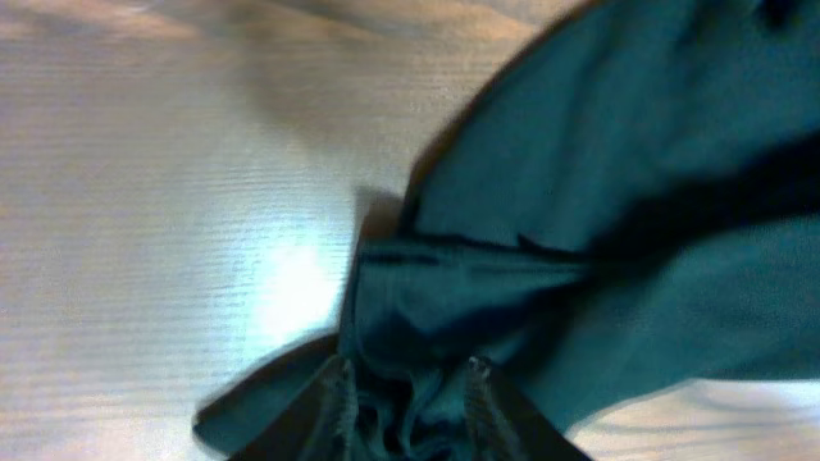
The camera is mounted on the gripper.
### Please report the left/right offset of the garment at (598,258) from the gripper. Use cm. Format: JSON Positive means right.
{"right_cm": 10.0}

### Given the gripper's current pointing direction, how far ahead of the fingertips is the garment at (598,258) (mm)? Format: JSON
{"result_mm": 123}

